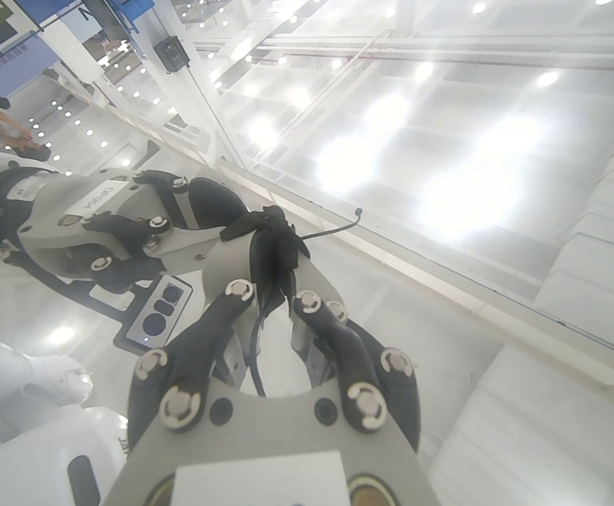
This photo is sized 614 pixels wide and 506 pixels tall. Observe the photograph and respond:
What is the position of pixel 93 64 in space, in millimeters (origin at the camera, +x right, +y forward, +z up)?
(-4356, 4207, 3841)

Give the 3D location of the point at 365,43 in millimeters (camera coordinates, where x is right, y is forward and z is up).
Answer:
(1131, 4795, 4227)

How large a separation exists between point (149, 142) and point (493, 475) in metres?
8.766

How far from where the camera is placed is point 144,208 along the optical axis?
0.130m

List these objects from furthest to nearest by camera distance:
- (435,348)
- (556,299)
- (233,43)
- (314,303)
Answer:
(233,43) > (435,348) > (556,299) > (314,303)

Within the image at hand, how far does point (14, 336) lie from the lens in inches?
144.37

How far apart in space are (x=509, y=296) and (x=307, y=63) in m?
5.903

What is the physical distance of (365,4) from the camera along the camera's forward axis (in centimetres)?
474.3

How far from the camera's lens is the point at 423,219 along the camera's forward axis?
13.244 ft

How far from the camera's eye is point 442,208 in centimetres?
394.2

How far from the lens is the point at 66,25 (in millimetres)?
3617

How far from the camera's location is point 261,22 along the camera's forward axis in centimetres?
522.3

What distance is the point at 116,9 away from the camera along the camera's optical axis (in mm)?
3567

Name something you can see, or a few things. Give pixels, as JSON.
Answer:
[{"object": "zip tie", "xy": [324, 233]}]

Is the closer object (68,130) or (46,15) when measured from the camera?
(46,15)

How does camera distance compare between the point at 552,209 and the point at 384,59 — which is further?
the point at 384,59

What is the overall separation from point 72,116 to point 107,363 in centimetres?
555.8

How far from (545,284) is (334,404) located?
4.392 meters
